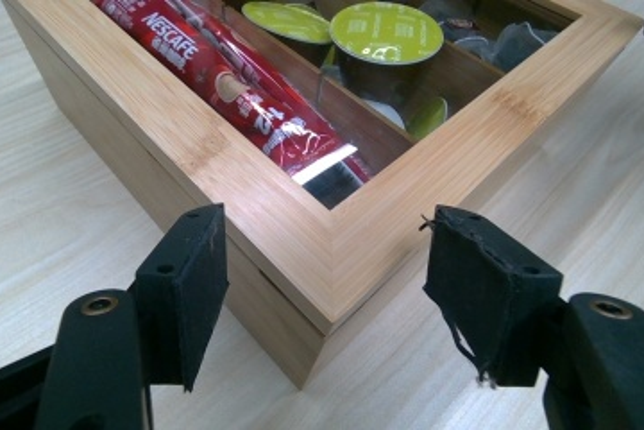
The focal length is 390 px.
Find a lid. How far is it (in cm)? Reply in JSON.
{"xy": [385, 33], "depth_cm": 17.9}
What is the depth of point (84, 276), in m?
0.187
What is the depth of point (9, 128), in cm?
23.6
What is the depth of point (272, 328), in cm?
14.5
